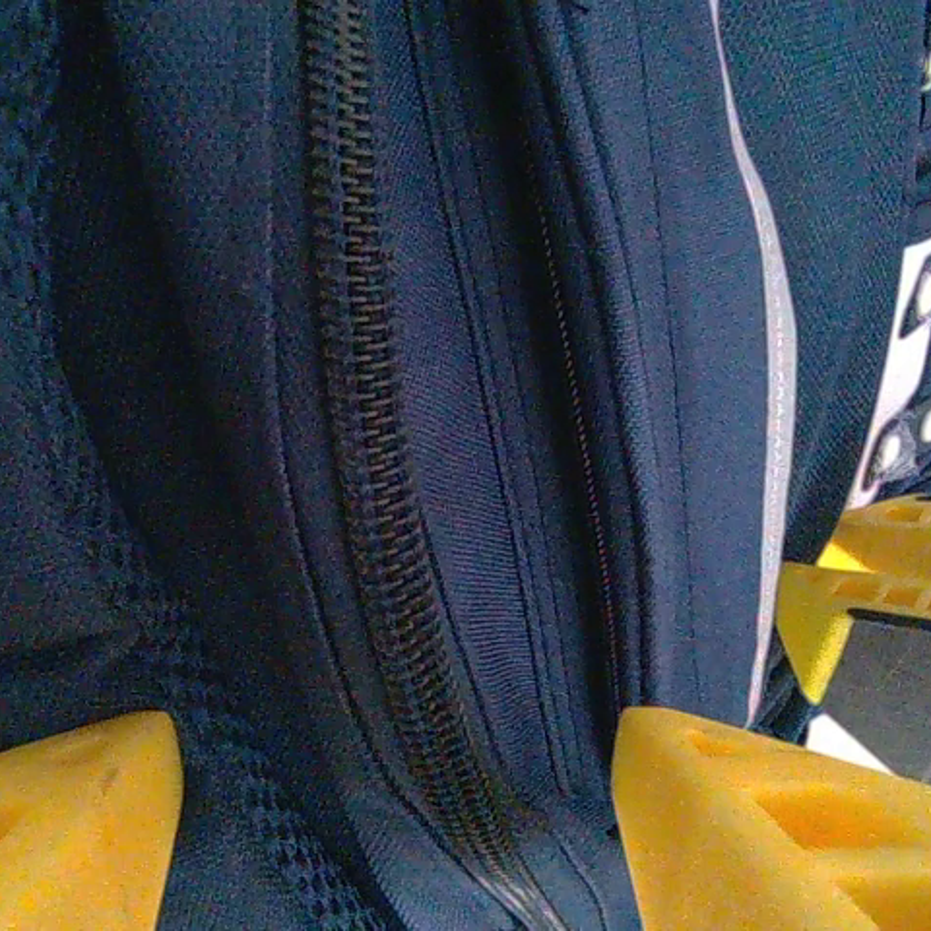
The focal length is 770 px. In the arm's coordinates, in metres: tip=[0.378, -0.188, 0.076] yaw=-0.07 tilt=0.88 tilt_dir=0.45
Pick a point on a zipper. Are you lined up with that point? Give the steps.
Zipper: at (365, 487)
Where the gripper would land if it went straight down: (352, 730)
Offset right in the image: about -0.003 m
Offset up in the image: about 0.032 m
Image right, in the arm's axes = (cos(yaw), sin(yaw)) = (cos(-0.07), sin(-0.07)) = (0.998, -0.070)
Image up, in the arm's axes = (-sin(yaw), cos(yaw)) = (0.070, 0.998)
Move = offset right * image right + offset up * image up = -0.003 * (0.998, -0.070) + 0.032 * (0.070, 0.998) = (-0.001, 0.032) m
Goal = tip + move = (0.378, -0.188) + (-0.001, 0.032) = (0.377, -0.156) m
Distance to move = sqrt((-0.001)^2 + 0.032^2) = 0.032 m
Lined up (within 0.02 m)? 0.032 >= 0.02, so no
